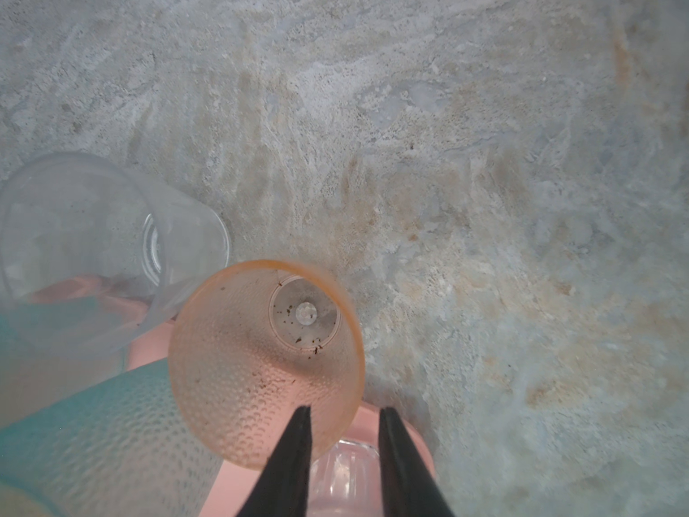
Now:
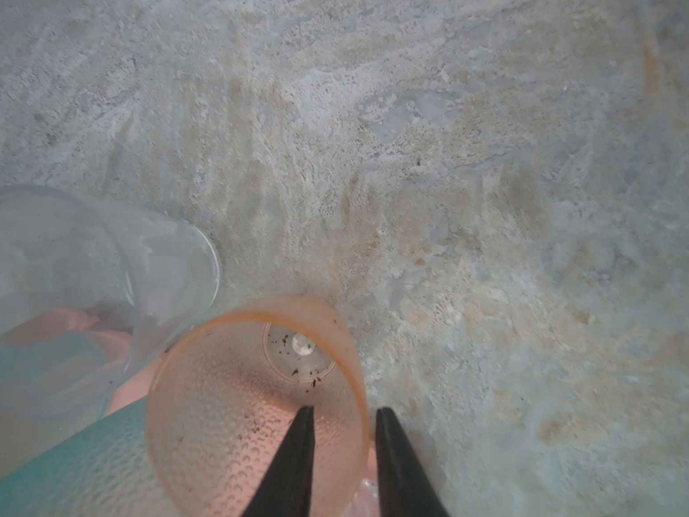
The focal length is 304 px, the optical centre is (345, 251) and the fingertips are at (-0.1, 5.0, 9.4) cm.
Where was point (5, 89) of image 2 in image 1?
[36, 82]
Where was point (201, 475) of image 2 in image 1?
[215, 413]
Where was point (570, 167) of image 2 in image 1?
[550, 150]
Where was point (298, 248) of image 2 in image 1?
[302, 226]
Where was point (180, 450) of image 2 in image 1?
[197, 390]
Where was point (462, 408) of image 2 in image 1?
[454, 375]
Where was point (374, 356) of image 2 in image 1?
[372, 326]
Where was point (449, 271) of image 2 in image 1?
[441, 246]
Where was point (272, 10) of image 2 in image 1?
[279, 10]
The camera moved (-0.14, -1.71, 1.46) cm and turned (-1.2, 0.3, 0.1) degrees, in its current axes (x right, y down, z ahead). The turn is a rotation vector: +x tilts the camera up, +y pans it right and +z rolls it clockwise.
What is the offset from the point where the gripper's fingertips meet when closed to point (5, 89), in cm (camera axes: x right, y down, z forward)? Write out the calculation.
Match in image 1: (36, 82)
Lens distortion: small
Corrected for the turn = (36, 82) rotated by (1.2, -0.3, -0.1) degrees = (29, 73)
Disparity in x = 29 − 5 = 24 px
Pixels from centre = 29 − 345 = -316 px
Depth = (focal length × move right − pixels from centre × move ahead) / disparity = (304 × (-0.14) − (-316) × 1.46) / 24 = (-42.56 − (-461.36)) / 24 = 418.8 / 24 = 17.4 cm
Right of the camera ≈ -19.6 cm
Down from the camera ≈ -8.8 cm
From the fingertips = (right, down, depth) − fingertips = (-19.6, -8.8, 17.4) − (-0.1, 5.0, 9.4) = (-19.5, -13.8, 8.0) cm
Would the fingertips close on that exact spot? no
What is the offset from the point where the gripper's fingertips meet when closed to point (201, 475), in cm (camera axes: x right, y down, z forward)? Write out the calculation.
Match in image 1: (215, 413)
Lens distortion: small
Corrected for the turn = (215, 413) rotated by (1.2, -0.3, -0.1) degrees = (215, 405)
Disparity in y = 405 − 475 = -70 px
Pixels from centre = 405 − 251 = 154 px
Depth = (focal length × move down − pixels from centre × move ahead) / disparity = (304 × (-1.71) − 154 × 1.46) / (-70) = (-519.84 − 224.84) / (-70) = -744.68 / (-70) = 10.6 cm
Right of the camera ≈ -5.0 cm
Down from the camera ≈ 7.3 cm
From the fingertips = (right, down, depth) − fingertips = (-5.0, 7.3, 10.6) − (-0.1, 5.0, 9.4) = (-4.9, 2.3, 1.2) cm
Would the fingertips close on that exact spot? no
